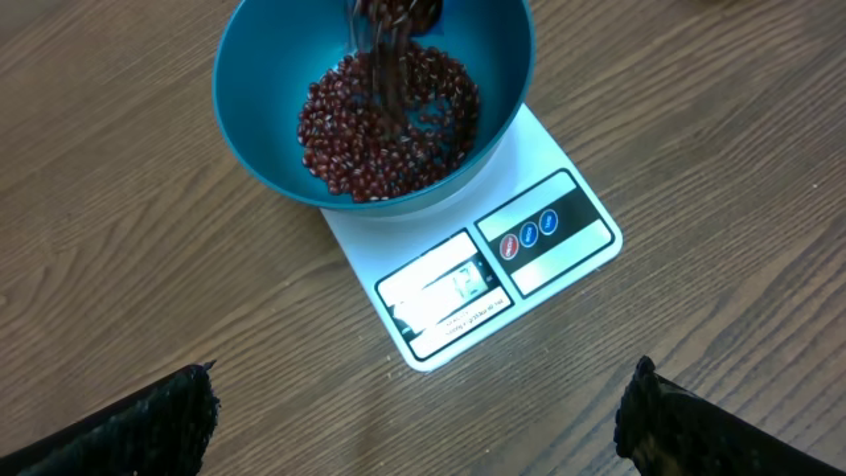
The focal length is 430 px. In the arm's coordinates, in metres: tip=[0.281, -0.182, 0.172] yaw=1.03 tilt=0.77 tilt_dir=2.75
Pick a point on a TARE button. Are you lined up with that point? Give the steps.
TARE button: pixel (547, 220)
Going straight down, the gripper lands at: (463, 381)
Offset right in the picture ≈ 0.055 m
Offset up in the picture ≈ 0.095 m
Picture right, in the arm's axes = (cos(yaw), sin(yaw)) = (cos(1.03), sin(1.03)) = (0.515, 0.857)
Picture up, in the arm's axes = (-sin(yaw), cos(yaw)) = (-0.857, 0.515)
Move = offset right × picture right + offset up × picture up = 0.055 × (0.515, 0.857) + 0.095 × (-0.857, 0.515) = (-0.053, 0.096) m
New position = tip + move = (0.281, -0.182) + (-0.053, 0.096) = (0.228, -0.086) m
Distance to move = √((-0.053)² + 0.096²) = 0.110 m
Lined up (within 0.02 m)? 0.110 ≥ 0.02, so no
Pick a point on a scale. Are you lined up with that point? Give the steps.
Scale: pixel (459, 263)
Going straight down, the gripper lands at: (463, 381)
Offset right in the picture ≈ 0.000 m
Offset up in the picture ≈ 0.069 m
Picture right, in the arm's axes = (cos(yaw), sin(yaw)) = (cos(1.03), sin(1.03)) = (0.515, 0.857)
Picture up, in the arm's axes = (-sin(yaw), cos(yaw)) = (-0.857, 0.515)
Move = offset right × picture right + offset up × picture up = 0.000 × (0.515, 0.857) + 0.069 × (-0.857, 0.515) = (-0.059, 0.036) m
New position = tip + move = (0.281, -0.182) + (-0.059, 0.036) = (0.222, -0.146) m
Distance to move = √((-0.059)² + 0.036²) = 0.069 m
Lined up (within 0.02 m)? 0.069 ≥ 0.02, so no
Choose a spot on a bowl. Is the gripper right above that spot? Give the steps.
Bowl: pixel (286, 37)
Going straight down, the gripper lands at: (463, 381)
Offset right in the picture ≈ -0.100 m
Offset up in the picture ≈ 0.199 m
Picture right, in the arm's axes = (cos(yaw), sin(yaw)) = (cos(1.03), sin(1.03)) = (0.515, 0.857)
Picture up, in the arm's axes = (-sin(yaw), cos(yaw)) = (-0.857, 0.515)
Move = offset right × picture right + offset up × picture up = -0.100 × (0.515, 0.857) + 0.199 × (-0.857, 0.515) = (-0.222, 0.017) m
New position = tip + move = (0.281, -0.182) + (-0.222, 0.017) = (0.059, -0.165) m
Distance to move = √((-0.222)² + 0.017²) = 0.223 m
Lined up (within 0.02 m)? 0.223 ≥ 0.02, so no
